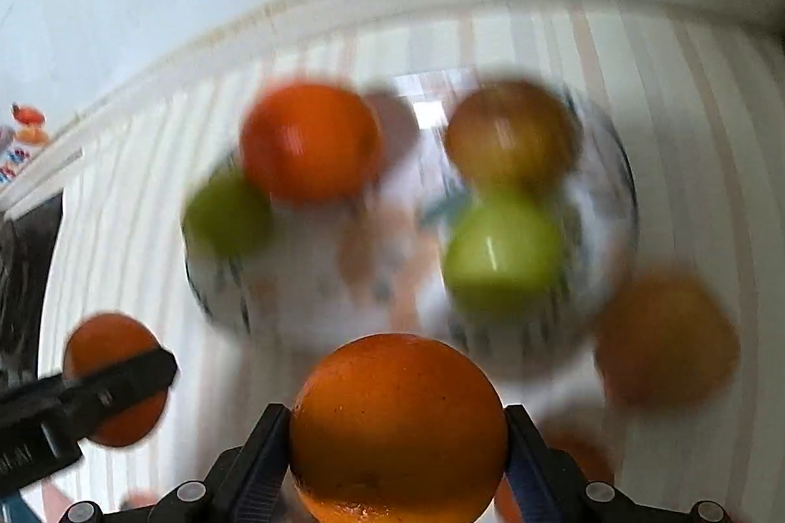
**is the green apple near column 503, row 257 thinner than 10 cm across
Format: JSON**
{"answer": true}

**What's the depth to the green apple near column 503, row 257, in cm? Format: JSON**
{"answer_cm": 15.0}

